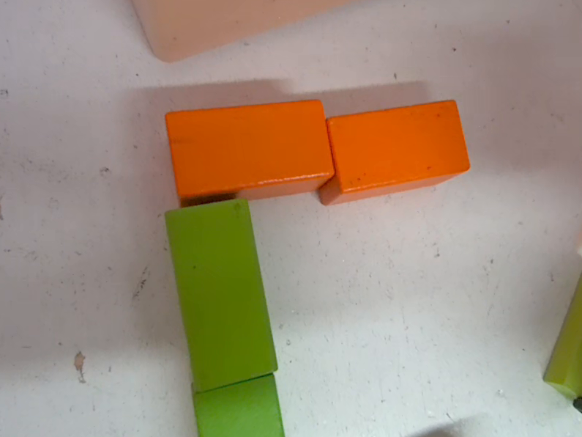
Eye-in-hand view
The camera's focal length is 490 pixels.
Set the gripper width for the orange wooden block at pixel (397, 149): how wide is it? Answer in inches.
About 1.2 in.

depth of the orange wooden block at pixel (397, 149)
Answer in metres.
I'd estimate 0.193 m.

